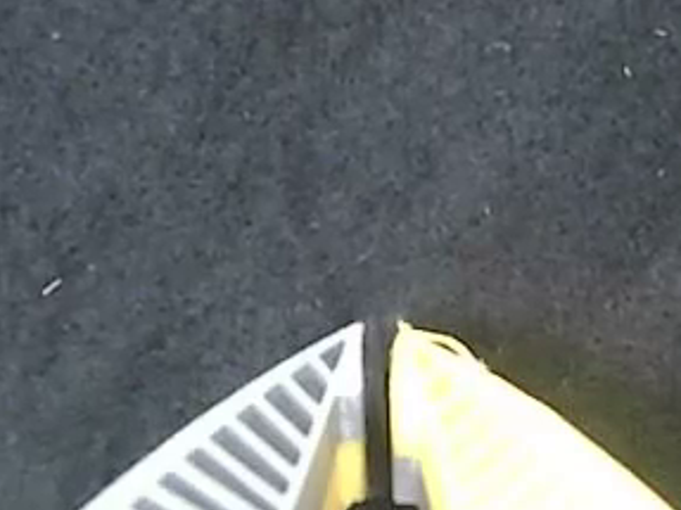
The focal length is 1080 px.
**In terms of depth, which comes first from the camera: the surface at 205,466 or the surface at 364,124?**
the surface at 205,466

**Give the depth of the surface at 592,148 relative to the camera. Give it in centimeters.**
around 13.3 cm

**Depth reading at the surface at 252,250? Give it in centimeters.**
around 13.5 cm

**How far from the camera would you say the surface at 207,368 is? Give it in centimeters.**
around 13.5 cm

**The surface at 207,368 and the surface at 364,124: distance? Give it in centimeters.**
around 3.6 cm

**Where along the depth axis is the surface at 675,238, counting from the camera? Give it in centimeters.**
around 13.3 cm

